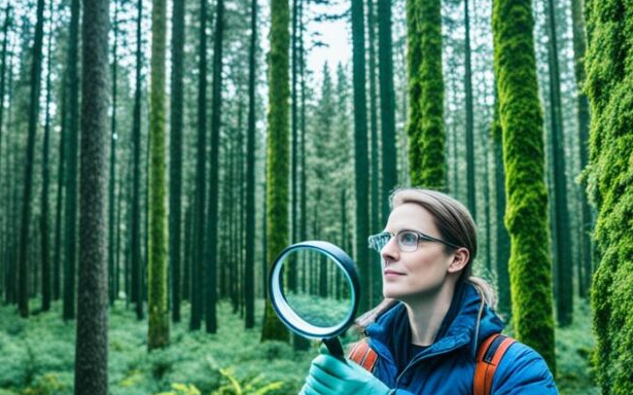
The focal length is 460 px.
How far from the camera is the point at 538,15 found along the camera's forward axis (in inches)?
923

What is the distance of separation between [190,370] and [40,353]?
560cm

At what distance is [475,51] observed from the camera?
28417 mm

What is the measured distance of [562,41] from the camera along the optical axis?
28.2 meters

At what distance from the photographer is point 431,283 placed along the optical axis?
6.82 ft

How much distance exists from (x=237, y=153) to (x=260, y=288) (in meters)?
24.4

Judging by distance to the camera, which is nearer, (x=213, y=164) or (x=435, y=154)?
(x=435, y=154)

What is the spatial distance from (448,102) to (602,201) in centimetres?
3520

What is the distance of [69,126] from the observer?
23.0 m

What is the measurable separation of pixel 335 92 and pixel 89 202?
33972 millimetres

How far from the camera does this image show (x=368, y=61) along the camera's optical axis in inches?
893

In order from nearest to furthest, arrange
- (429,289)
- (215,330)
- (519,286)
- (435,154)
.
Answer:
(429,289) → (519,286) → (435,154) → (215,330)

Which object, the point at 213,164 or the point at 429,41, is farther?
the point at 213,164

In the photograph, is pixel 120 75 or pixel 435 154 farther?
pixel 120 75

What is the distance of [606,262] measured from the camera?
2.56 meters

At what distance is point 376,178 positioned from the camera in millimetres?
19649

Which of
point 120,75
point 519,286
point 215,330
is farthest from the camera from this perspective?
point 120,75

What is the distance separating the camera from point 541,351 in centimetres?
677

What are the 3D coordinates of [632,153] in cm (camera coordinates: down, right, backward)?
(-22, 158, -227)

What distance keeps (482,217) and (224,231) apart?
82.2 ft

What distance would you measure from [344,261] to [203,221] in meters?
17.9

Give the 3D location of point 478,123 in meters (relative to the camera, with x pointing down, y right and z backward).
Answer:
(-6.44, 14.20, -40.20)

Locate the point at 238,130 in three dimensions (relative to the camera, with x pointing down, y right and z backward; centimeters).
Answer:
(-419, -486, -2887)
